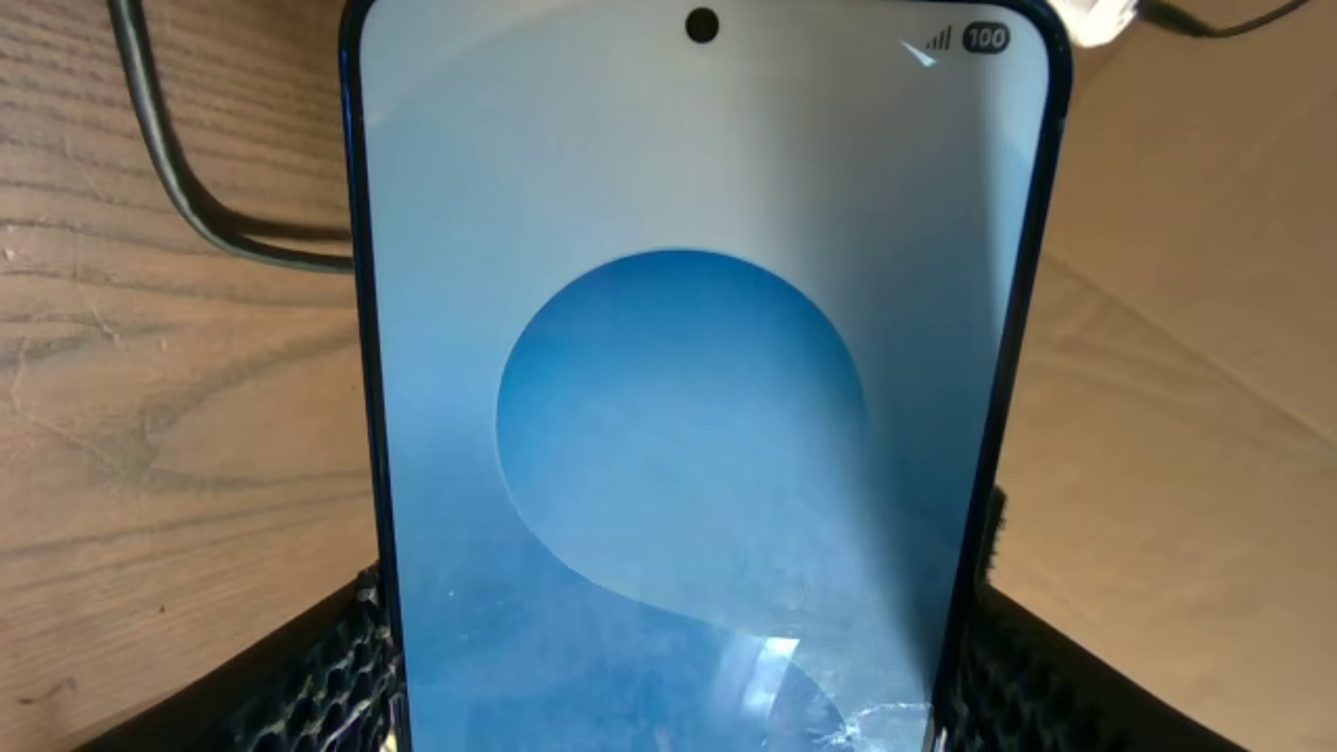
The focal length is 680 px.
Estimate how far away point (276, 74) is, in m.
0.137
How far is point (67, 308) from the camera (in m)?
0.139
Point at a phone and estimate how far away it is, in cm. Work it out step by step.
Location: (702, 199)
Endpoints: (366, 376), (1012, 376)
Size in pixels = 1012 - 366 = 646 px
True size ≈ 7.5 cm
Depth = focal length × true size / size in pixels = 680 × 7.5 / 646 = 7.9 cm
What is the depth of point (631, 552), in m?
0.086
